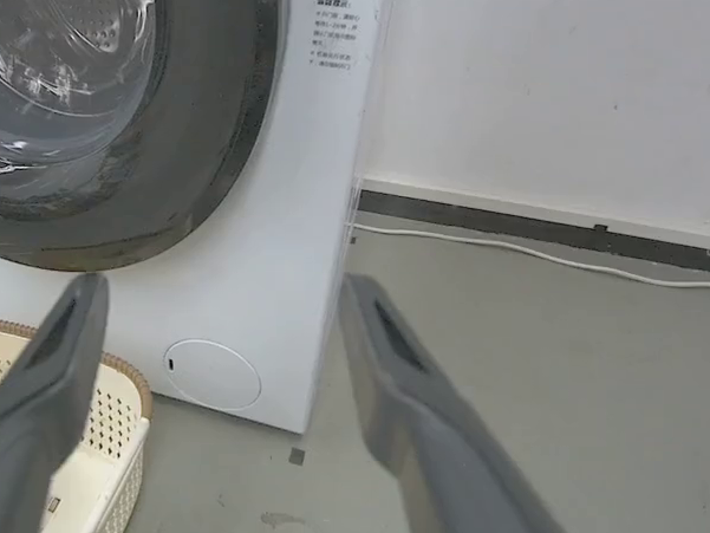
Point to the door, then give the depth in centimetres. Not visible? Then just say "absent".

column 210, row 50, 37.6 cm

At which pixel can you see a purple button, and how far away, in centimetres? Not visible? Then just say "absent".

absent

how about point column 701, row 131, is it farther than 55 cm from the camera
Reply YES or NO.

YES

